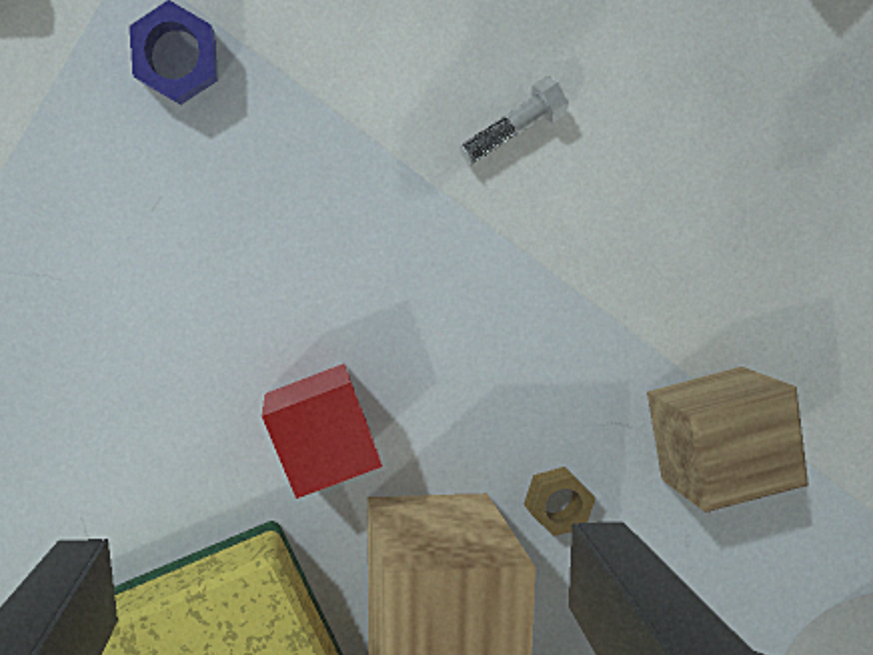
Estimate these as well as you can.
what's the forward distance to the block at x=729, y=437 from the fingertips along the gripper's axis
6.9 cm

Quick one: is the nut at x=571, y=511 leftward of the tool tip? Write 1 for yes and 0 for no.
0

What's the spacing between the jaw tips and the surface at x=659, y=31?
16.2 cm

